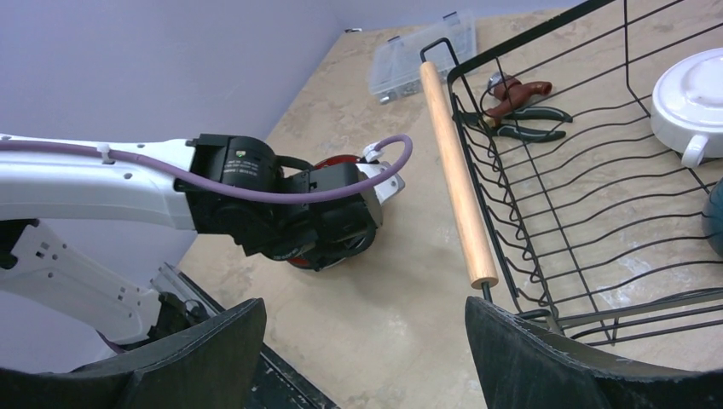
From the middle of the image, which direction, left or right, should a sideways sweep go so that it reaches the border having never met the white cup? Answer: left
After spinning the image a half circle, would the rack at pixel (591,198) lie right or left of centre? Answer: left
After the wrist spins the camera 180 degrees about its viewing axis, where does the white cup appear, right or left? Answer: left
